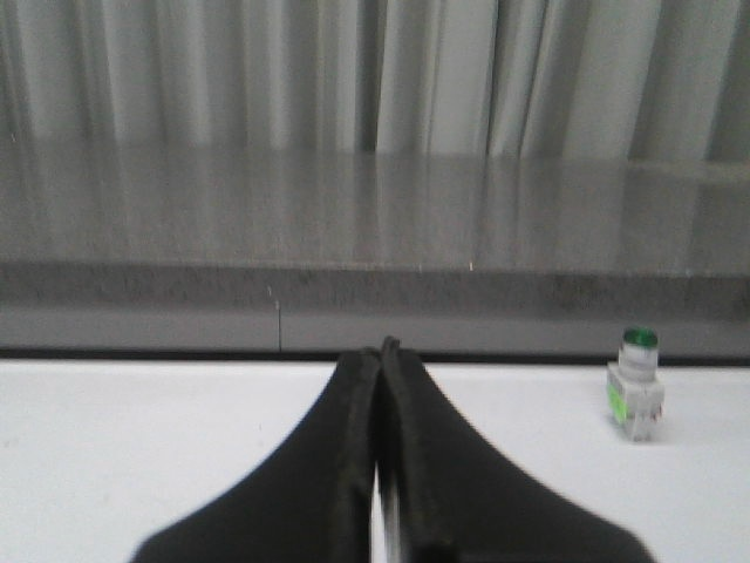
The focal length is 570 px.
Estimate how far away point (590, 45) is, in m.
1.127
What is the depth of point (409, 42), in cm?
107.1
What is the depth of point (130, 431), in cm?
44.1
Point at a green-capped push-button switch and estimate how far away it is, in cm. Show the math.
Pixel: (636, 385)
Opposite edges: (635, 327), (635, 441)
Apparent size = 441 - 327 = 114 px
Actual size ≈ 8.9 cm
Distance from the camera = focal length * actual size / apparent size = 570 * 8.9 / 114 = 44.5 cm
